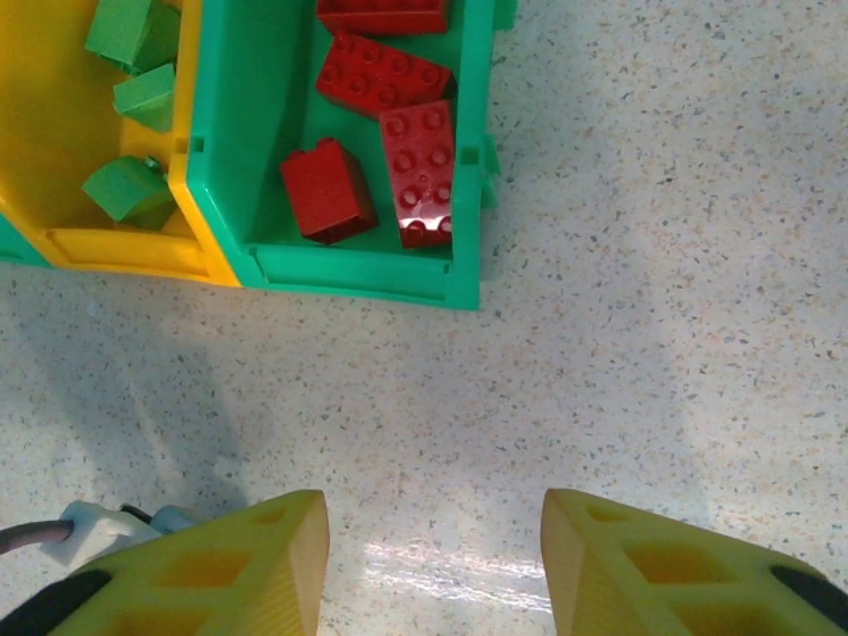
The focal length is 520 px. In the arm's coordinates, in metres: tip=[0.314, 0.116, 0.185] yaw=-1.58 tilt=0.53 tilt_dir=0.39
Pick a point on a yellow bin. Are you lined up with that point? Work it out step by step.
Yellow bin: pixel (62, 129)
Spot straight below the gripper: (509, 400)
Error right in the image ≈ -0.231 m
Error up in the image ≈ 0.145 m
Image right, in the arm's axes = (cos(yaw), sin(yaw)) = (cos(-1.58), sin(-1.58)) = (-0.009, -1.000)
Image up, in the arm's axes = (-sin(yaw), cos(yaw)) = (1.000, -0.009)
Move = error right × image right + error up × image up = -0.231 × (-0.009, -1.000) + 0.145 × (1.000, -0.009) = (0.147, 0.230) m
Target = tip + move = (0.314, 0.116) + (0.147, 0.230) = (0.461, 0.346) m
Distance to move = √(0.147² + 0.230²) = 0.273 m
Lined up (within 0.02 m)? 0.273 ≥ 0.02, so no
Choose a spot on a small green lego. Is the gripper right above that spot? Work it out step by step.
Small green lego: pixel (127, 186)
Spot straight below the gripper: (509, 400)
Error right in the image ≈ -0.198 m
Error up in the image ≈ 0.115 m
Image right, in the arm's axes = (cos(yaw), sin(yaw)) = (cos(-1.58), sin(-1.58)) = (-0.009, -1.000)
Image up, in the arm's axes = (-sin(yaw), cos(yaw)) = (1.000, -0.009)
Move = error right × image right + error up × image up = -0.198 × (-0.009, -1.000) + 0.115 × (1.000, -0.009) = (0.117, 0.197) m
Target = tip + move = (0.314, 0.116) + (0.117, 0.197) = (0.431, 0.313) m
Distance to move = √(0.117² + 0.197²) = 0.229 m
Lined up (within 0.02 m)? 0.229 ≥ 0.02, so no
